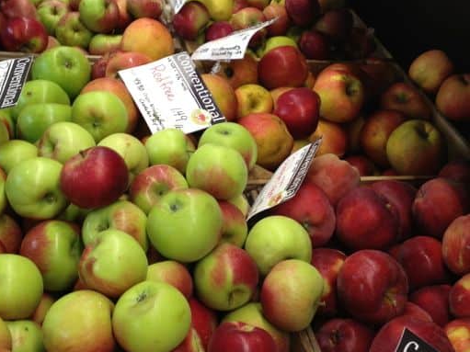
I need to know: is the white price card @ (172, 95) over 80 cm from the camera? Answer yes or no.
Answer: yes
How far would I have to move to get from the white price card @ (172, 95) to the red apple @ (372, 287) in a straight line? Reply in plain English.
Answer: I'd say 33.2 cm.
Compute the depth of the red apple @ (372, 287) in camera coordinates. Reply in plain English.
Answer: 92.3 cm.
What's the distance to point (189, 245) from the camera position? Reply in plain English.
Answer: That's 90.1 cm.
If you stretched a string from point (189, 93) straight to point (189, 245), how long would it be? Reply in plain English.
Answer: About 26.5 cm, straight-line.
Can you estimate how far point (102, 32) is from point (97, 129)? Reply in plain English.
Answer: Around 28.2 cm, point to point.
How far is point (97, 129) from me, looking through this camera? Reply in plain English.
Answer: Somewhere near 104.9 cm.
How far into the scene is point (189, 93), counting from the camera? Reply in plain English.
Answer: 111.6 cm from the camera.
